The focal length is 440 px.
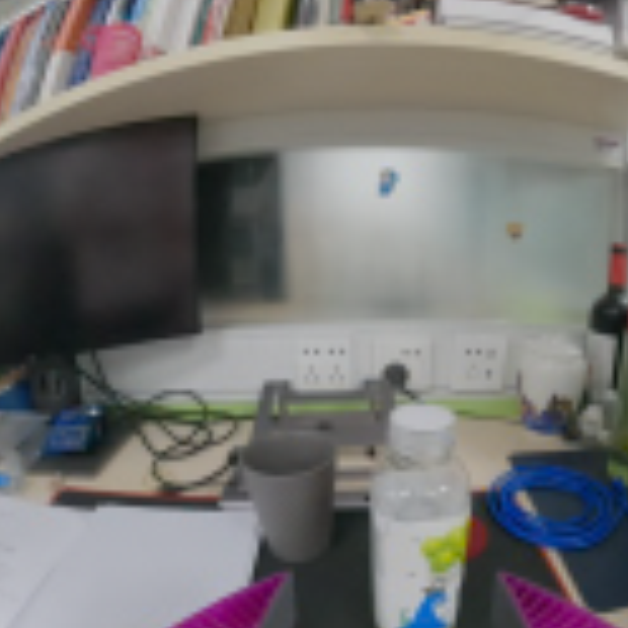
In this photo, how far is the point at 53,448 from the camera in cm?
56.8

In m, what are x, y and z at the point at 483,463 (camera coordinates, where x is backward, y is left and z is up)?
(-0.508, -0.213, -0.186)

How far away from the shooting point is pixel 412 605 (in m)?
0.23

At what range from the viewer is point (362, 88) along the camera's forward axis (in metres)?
0.51

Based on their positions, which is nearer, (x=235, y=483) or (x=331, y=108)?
(x=235, y=483)

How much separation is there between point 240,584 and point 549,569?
280 mm

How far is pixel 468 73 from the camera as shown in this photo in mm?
422

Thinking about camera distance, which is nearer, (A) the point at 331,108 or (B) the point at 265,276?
(A) the point at 331,108

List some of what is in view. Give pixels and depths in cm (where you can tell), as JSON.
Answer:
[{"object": "dark monitor", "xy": [58, 245], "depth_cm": 56.6}, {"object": "grey cup", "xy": [291, 488], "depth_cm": 32.7}, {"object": "blue cable coil", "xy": [569, 503]}]

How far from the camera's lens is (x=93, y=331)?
0.60m

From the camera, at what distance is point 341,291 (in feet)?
2.18

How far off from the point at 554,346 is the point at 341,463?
1.061 feet

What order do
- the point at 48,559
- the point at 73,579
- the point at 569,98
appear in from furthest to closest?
the point at 569,98
the point at 48,559
the point at 73,579

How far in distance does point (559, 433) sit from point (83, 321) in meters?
0.71

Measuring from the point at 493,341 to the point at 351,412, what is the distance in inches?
9.22

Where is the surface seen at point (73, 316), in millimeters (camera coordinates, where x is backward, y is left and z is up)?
(-589, 360, 14)

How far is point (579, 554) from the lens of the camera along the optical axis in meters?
0.31

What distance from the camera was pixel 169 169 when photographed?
57.6 cm
